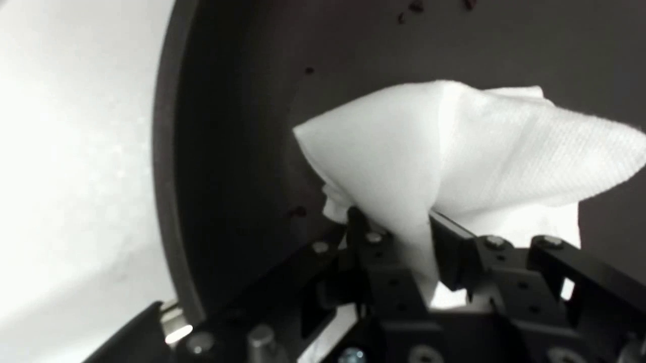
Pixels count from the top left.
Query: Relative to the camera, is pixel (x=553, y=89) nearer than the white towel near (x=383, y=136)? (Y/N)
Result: N
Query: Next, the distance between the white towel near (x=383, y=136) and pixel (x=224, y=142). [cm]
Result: I get 6.7 cm.
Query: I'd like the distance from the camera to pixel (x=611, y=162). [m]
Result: Maybe 0.152 m.
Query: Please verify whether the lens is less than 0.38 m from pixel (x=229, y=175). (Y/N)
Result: Y
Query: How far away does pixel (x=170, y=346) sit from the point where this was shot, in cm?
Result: Its depth is about 14.4 cm.
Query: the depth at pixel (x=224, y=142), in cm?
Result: About 15.7 cm from the camera.
